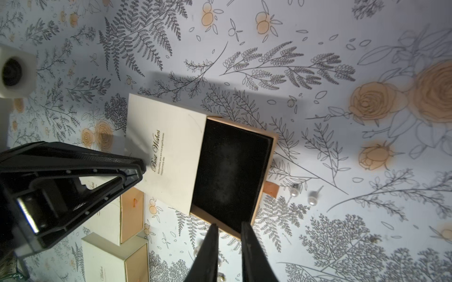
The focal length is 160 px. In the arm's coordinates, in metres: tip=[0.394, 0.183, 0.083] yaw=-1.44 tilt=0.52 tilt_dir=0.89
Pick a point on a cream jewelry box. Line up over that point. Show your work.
Cream jewelry box: pixel (206, 156)
Where the gripper would land: (248, 200)
Offset right in the picture ~ -0.039 m
Offset up in the picture ~ 0.034 m
Picture right, in the arm's axes = (cos(yaw), sin(yaw)) = (cos(-1.44), sin(-1.44)) = (0.130, -0.991)
Picture up, in the arm's axes = (-sin(yaw), cos(yaw)) = (0.991, 0.130)
Move = offset right * picture right + offset up * picture up = -0.039 * (0.130, -0.991) + 0.034 * (0.991, 0.130) = (0.029, 0.043) m
Goal = tip + move = (0.394, 0.183) + (0.029, 0.043) = (0.423, 0.226) m
Distance to move = sqrt(0.029**2 + 0.043**2) = 0.052 m
Lined up to begin with (within 0.02 m)? 0.052 >= 0.02, so no
